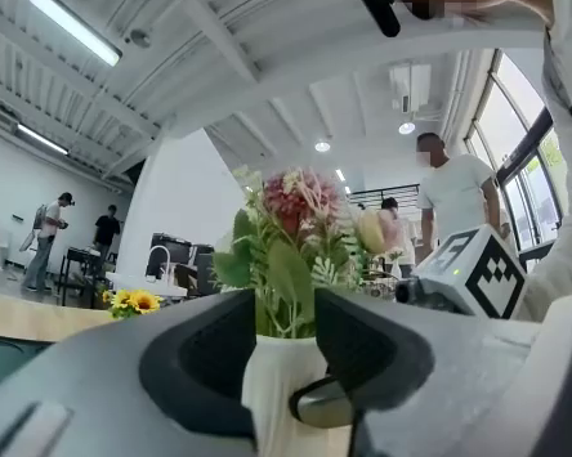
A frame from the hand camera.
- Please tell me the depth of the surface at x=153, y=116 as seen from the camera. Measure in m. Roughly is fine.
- It's 2.2 metres away.
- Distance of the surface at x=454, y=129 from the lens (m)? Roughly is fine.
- Roughly 4.4 metres from the viewpoint.
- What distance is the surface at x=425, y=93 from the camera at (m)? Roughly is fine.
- It's 3.8 metres away.
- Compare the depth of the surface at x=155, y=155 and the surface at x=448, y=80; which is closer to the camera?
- Looks like the surface at x=155, y=155.
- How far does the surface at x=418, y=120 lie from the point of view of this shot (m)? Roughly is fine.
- Roughly 4.9 metres.
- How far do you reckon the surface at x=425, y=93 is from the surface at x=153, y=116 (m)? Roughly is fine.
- Approximately 6.3 metres.
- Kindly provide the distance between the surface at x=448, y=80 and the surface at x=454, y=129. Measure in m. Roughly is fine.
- It comes to 1.8 metres.
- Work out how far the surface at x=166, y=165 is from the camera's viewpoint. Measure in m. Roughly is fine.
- Depth: 2.3 metres.
